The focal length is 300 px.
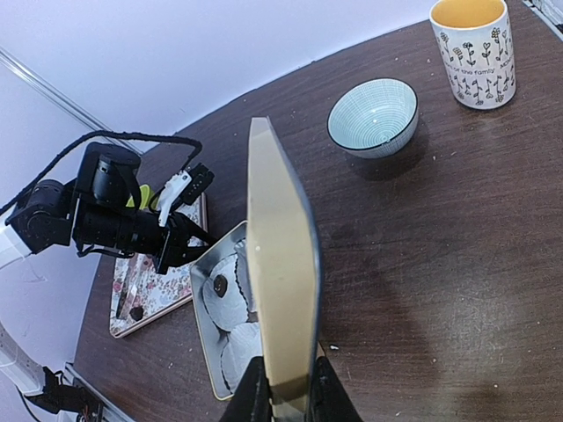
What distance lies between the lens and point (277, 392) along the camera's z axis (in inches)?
2.80

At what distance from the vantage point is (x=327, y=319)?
296mm

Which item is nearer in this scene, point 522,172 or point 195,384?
point 522,172

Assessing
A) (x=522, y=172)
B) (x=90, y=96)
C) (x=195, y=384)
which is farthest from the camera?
(x=90, y=96)

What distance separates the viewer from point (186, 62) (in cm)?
62.7

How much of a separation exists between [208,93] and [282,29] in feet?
0.882

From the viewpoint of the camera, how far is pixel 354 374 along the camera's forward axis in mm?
250

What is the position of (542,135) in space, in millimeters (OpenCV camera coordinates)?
(279, -80, 234)

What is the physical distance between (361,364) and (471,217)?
0.178 m

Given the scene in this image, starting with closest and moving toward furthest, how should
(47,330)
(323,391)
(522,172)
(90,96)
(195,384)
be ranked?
(323,391) < (522,172) < (195,384) < (47,330) < (90,96)

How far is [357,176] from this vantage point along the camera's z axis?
0.362 metres

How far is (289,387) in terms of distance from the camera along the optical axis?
2.78 inches

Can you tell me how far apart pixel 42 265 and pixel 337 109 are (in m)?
0.839

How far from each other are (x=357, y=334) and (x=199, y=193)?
0.253 m

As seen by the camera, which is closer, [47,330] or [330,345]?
[330,345]

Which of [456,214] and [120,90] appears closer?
[456,214]

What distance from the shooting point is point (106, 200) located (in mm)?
296

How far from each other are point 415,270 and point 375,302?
5.1cm

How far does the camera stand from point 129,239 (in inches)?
13.11

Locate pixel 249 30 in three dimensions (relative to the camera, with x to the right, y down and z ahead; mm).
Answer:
(-76, -371, 541)

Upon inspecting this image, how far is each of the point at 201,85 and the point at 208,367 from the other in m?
0.640

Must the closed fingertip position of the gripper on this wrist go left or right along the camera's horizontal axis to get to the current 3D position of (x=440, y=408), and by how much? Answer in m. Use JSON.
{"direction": "right", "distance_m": 0.129}

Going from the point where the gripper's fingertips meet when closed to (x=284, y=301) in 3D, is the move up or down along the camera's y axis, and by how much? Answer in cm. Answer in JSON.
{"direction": "up", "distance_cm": 3.5}

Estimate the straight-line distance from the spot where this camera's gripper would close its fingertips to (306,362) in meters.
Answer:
0.030

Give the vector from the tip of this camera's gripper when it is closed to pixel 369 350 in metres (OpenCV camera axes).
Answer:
(0.077, 0.080, 0.163)

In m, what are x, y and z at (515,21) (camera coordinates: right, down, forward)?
(0.365, -0.298, 0.309)

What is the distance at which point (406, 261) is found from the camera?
27.6cm
